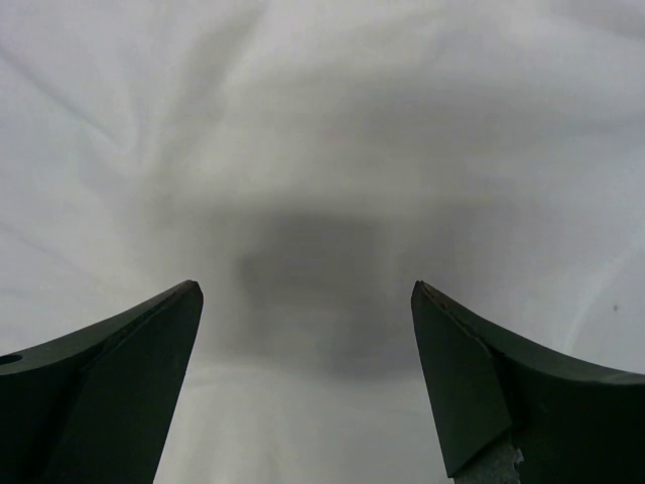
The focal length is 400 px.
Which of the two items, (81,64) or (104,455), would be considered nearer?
(104,455)

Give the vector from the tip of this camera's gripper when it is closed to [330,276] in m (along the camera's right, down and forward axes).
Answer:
(0.010, -0.004, 0.029)

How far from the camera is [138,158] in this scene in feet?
0.530

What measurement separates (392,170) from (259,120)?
0.055 meters

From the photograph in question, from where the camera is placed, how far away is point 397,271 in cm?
17.5

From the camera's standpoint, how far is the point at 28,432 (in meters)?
0.063

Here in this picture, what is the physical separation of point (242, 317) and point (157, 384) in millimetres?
81

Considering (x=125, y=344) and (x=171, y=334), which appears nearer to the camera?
(x=125, y=344)

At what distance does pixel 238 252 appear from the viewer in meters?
0.177

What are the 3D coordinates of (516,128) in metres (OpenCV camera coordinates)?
(0.071, -0.044, 0.144)

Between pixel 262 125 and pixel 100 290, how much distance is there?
0.386 feet

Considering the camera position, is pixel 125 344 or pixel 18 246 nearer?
pixel 125 344

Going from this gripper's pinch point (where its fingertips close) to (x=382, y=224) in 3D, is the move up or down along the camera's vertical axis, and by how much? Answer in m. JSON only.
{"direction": "up", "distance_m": 0.026}

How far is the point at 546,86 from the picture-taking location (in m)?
0.137

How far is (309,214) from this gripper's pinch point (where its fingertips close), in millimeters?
35

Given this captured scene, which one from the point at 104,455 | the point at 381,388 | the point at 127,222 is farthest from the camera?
the point at 381,388

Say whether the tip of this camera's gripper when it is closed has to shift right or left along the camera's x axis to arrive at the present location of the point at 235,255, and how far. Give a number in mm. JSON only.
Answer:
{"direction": "left", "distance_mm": 33}

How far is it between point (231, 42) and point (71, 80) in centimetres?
6.6

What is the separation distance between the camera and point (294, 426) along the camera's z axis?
223 millimetres

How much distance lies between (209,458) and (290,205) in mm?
176

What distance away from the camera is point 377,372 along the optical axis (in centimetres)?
20.1

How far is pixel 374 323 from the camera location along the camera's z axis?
18.8cm

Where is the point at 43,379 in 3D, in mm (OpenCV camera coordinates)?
(-47, 22, 66)

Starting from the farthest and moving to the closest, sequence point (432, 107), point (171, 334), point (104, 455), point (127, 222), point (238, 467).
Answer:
point (238, 467)
point (127, 222)
point (432, 107)
point (171, 334)
point (104, 455)

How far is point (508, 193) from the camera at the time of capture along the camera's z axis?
0.155 metres

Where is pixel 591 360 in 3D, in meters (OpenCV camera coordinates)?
(0.128, 0.054, 0.186)

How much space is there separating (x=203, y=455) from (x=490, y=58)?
25.7 cm
